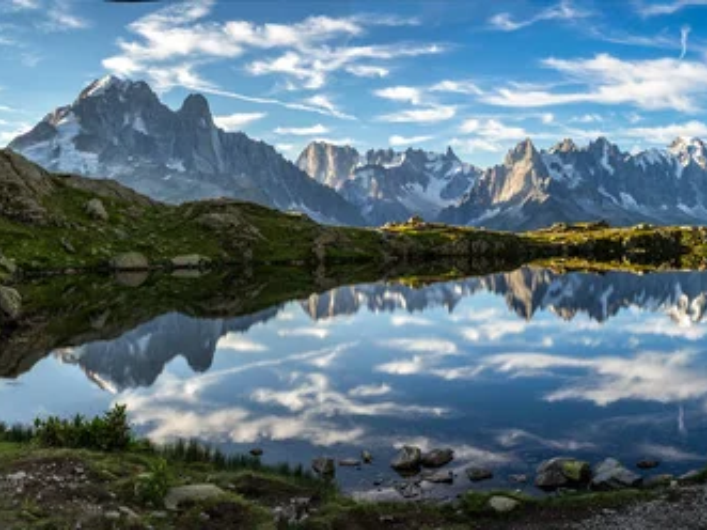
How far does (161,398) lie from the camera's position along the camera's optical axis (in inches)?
2028

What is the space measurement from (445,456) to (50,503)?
1861 cm

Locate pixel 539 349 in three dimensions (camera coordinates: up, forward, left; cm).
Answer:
(-839, 6941, -1839)

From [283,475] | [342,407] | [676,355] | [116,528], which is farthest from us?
[676,355]

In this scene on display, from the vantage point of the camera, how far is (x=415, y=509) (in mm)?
27381

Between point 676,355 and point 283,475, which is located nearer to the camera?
point 283,475

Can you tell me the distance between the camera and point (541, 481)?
3132 centimetres

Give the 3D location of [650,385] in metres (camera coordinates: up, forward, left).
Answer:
(-9.00, 50.81, -21.97)

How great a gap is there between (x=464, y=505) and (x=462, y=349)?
1722 inches

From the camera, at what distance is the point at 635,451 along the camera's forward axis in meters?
35.7

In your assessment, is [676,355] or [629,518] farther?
[676,355]

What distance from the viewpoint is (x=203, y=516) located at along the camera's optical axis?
23.6 m

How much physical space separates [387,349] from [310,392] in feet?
63.6

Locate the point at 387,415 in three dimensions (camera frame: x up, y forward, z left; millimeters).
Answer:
(-9426, 45237, -2229)

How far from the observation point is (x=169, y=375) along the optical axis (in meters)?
59.7

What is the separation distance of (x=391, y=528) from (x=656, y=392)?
30.9 meters

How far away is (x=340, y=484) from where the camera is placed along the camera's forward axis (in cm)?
3285

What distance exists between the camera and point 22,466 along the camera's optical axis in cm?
2639

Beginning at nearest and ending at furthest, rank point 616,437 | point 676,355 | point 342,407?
point 616,437 < point 342,407 < point 676,355

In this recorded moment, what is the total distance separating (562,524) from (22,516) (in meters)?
17.3

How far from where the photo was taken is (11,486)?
2435 centimetres

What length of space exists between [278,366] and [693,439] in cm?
3584
